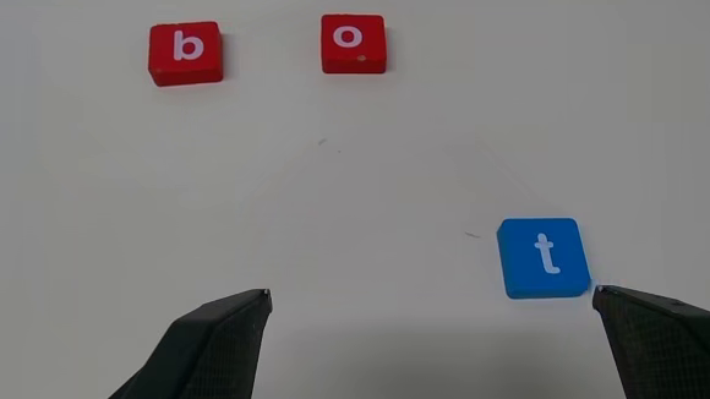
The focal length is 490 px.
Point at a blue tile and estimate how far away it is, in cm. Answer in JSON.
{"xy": [542, 253], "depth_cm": 18.7}
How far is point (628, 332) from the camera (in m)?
0.091
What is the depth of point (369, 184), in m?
0.207
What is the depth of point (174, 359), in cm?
6.8
